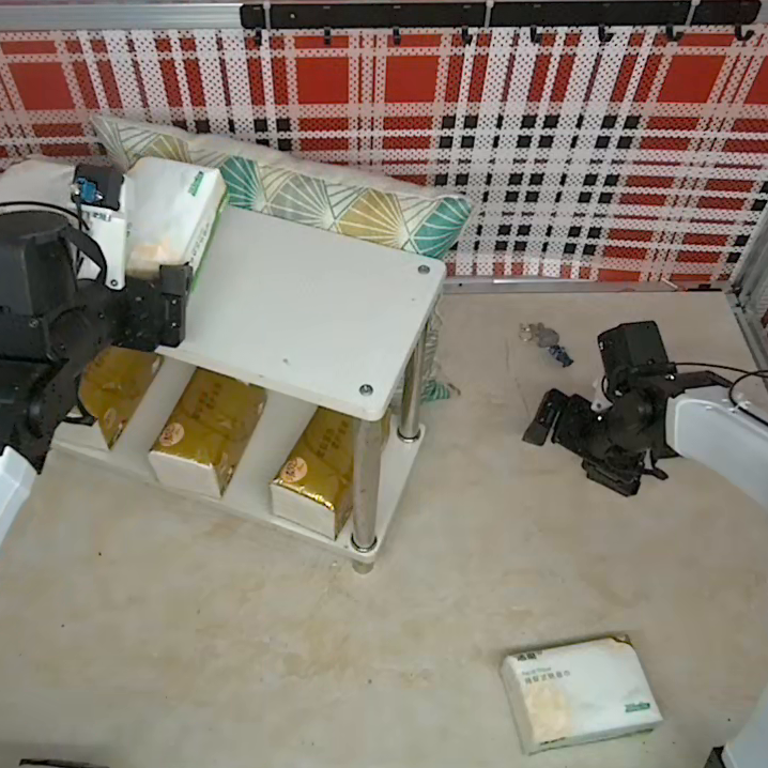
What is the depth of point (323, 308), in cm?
73.7
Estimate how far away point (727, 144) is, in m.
1.091
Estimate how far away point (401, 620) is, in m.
0.907
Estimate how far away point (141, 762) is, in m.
0.826
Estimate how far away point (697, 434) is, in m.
0.668
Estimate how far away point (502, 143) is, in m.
1.107
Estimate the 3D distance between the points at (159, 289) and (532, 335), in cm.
68.8
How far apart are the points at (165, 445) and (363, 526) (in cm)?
24.1
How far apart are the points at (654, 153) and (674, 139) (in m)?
0.033
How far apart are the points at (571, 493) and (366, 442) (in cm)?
39.7
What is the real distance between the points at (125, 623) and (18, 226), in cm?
54.5
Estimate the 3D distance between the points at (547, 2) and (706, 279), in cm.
58.0
